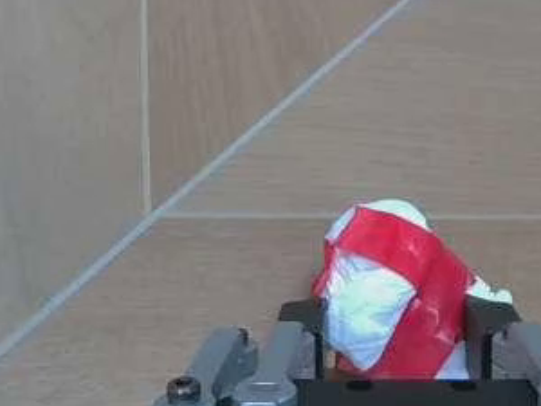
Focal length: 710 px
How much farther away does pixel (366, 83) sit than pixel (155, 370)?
roughly 81 mm
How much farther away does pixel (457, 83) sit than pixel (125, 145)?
roughly 56 mm
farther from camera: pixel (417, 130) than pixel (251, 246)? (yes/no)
yes
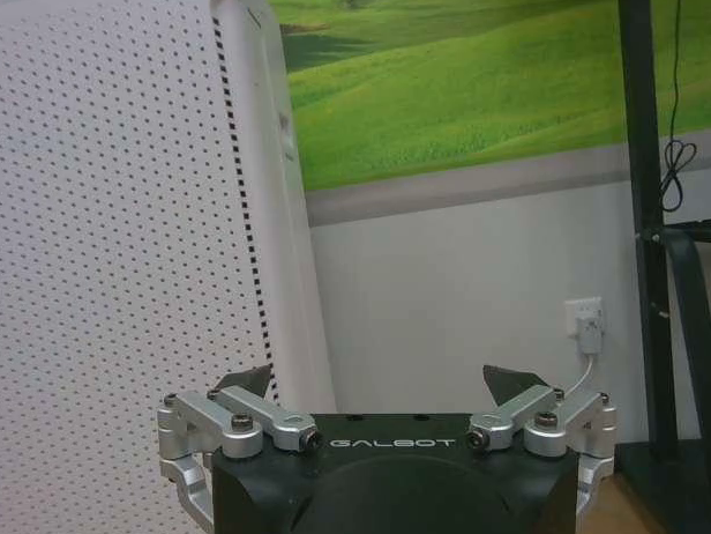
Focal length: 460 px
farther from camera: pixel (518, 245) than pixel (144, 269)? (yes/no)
yes
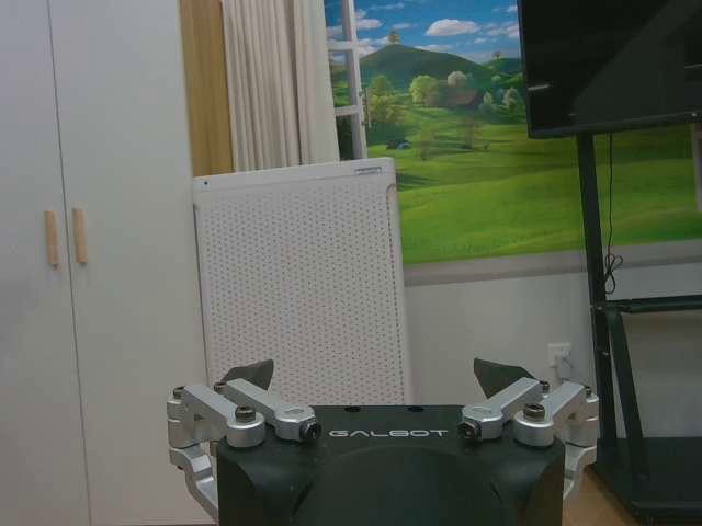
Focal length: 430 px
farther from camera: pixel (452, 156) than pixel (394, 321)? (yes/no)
yes
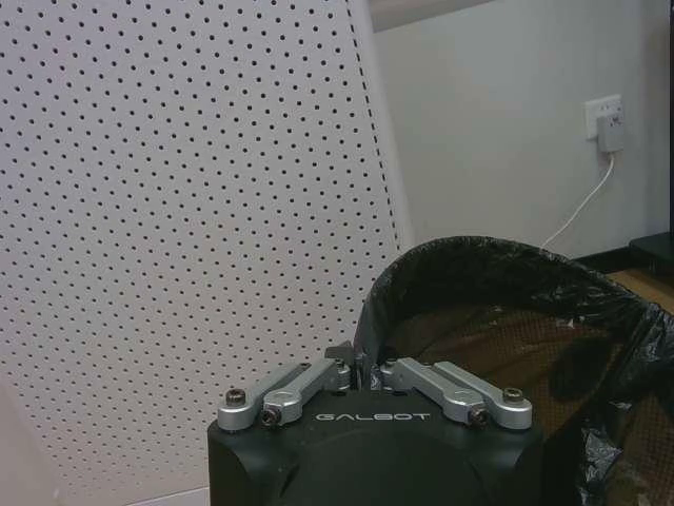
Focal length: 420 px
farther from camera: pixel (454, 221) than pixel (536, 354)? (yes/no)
yes
